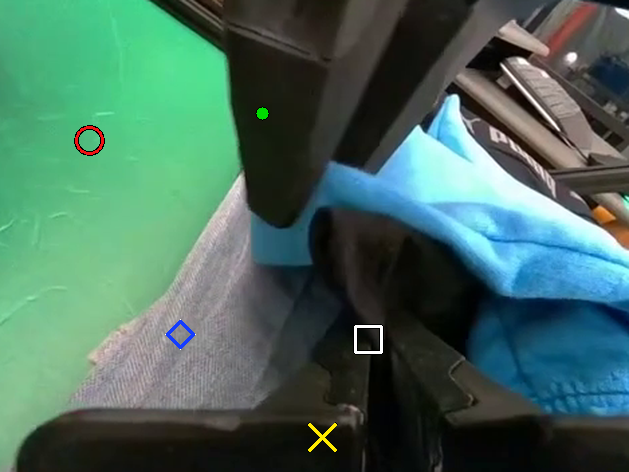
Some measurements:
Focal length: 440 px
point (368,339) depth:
3.1 inches
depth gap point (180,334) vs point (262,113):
2.9 inches
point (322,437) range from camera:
1.4 inches
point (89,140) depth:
9.4 inches
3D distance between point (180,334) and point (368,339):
3.7 inches
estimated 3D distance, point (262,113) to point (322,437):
2.4 inches
